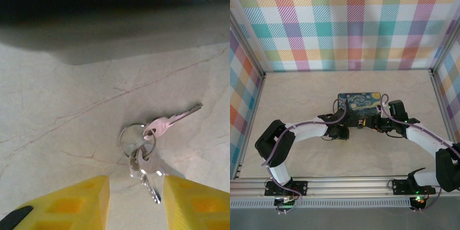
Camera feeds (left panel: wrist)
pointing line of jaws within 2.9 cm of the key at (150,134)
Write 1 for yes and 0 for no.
1

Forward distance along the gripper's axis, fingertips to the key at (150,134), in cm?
2.4 cm

